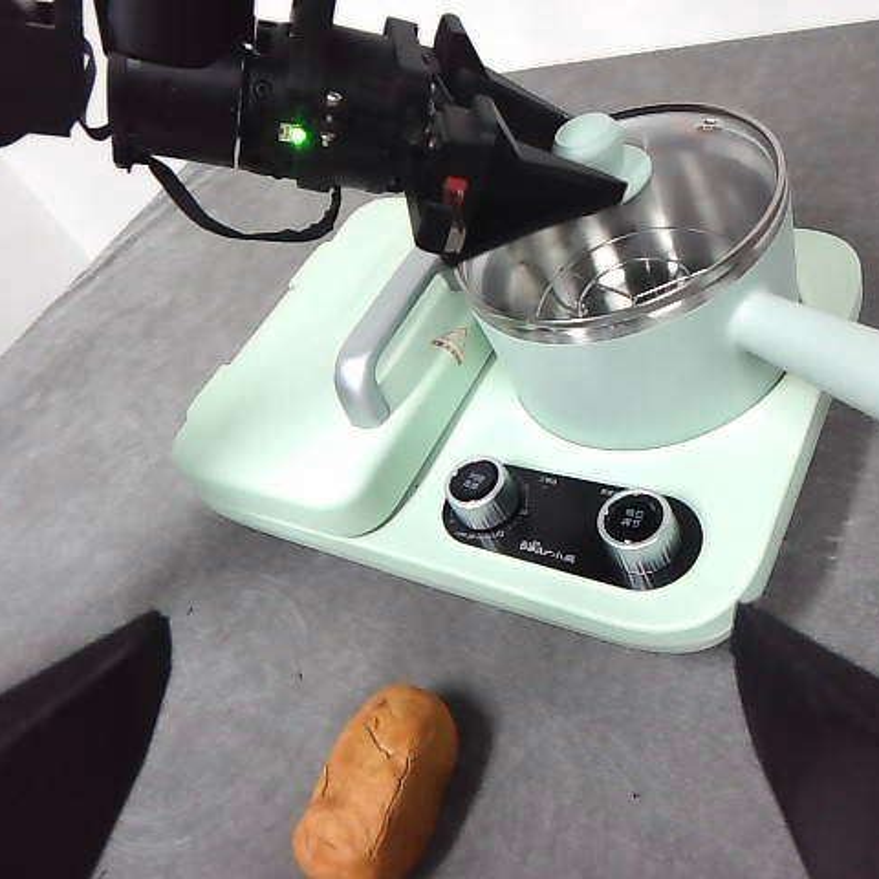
the potato near (378, 782) forward distance from tips along the approach axis: 18cm
lateral correction for the potato near (378, 782): Left
